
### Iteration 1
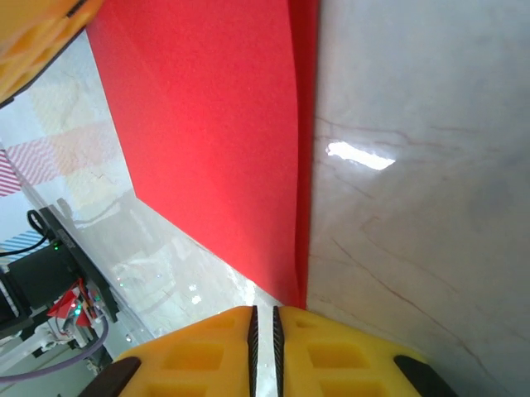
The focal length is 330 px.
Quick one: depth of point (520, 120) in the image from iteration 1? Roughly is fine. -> 4 cm

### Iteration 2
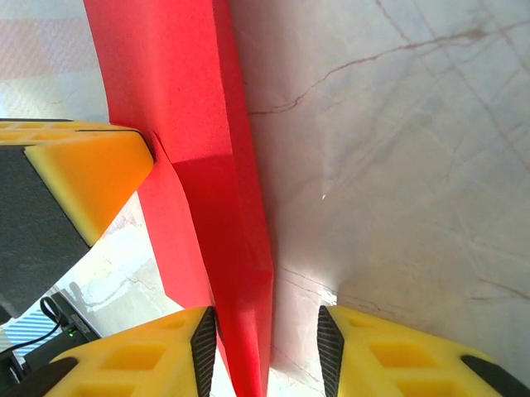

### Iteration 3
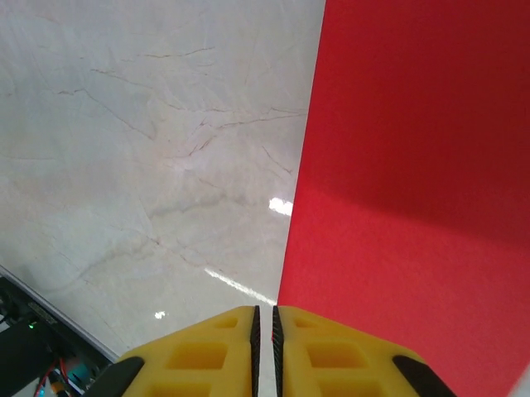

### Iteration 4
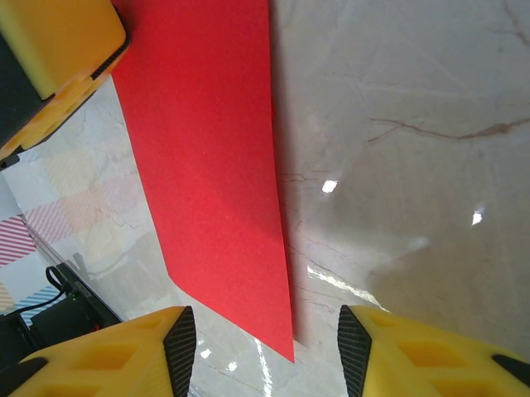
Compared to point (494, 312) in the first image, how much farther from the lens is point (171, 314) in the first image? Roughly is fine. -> 15 cm
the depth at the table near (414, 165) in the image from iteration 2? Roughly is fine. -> 6 cm

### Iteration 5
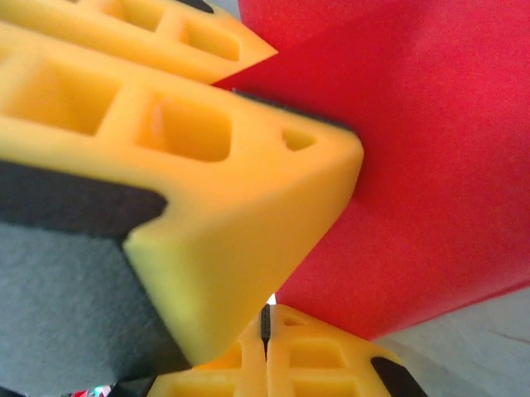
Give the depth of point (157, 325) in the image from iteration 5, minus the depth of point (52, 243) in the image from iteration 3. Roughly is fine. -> -25 cm
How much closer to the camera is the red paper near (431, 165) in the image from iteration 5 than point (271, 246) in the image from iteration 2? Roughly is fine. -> 5 cm
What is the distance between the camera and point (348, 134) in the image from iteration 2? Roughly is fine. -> 7 cm
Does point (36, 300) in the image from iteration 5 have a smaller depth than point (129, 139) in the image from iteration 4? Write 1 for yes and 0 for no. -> 1
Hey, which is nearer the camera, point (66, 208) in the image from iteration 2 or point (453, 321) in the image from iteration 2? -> Point (453, 321) in the image from iteration 2
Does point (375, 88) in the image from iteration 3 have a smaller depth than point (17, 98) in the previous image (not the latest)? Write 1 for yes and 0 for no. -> 0
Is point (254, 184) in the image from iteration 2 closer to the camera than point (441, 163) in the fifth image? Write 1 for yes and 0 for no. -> 0
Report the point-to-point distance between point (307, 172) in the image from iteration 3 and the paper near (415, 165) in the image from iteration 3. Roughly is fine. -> 4 cm
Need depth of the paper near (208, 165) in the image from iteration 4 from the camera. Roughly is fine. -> 12 cm
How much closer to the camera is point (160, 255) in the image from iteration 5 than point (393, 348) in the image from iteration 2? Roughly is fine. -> 4 cm
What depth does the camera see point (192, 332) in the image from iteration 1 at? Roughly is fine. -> 7 cm
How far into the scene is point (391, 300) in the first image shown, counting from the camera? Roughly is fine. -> 6 cm
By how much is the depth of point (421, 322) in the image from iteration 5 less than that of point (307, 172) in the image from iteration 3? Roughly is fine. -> 7 cm
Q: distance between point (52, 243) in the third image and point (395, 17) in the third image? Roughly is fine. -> 31 cm
